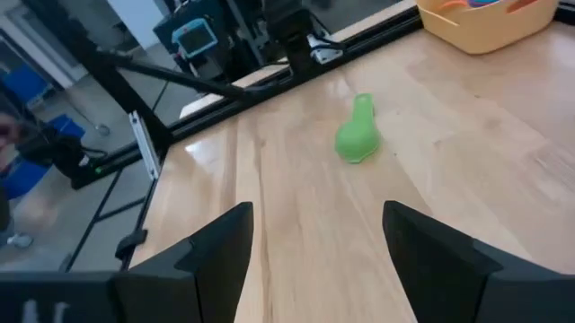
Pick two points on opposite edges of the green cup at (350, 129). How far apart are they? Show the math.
True size: about 5.4 cm
Endpoints: (336, 133), (375, 124)
Size in the image = sqrt((375 - 336)^2 + (133 - 124)^2) = 40 px
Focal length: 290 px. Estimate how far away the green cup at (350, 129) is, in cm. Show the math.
Depth = focal length * true size / size in the image = 290 * 5.4 / 40 = 39.1 cm
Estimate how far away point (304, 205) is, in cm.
37.4
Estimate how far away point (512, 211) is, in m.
0.264
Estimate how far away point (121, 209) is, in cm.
228.9
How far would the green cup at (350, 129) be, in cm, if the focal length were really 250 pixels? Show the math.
Depth = focal length * true size / size in the image = 250 * 5.4 / 40 = 33.8 cm
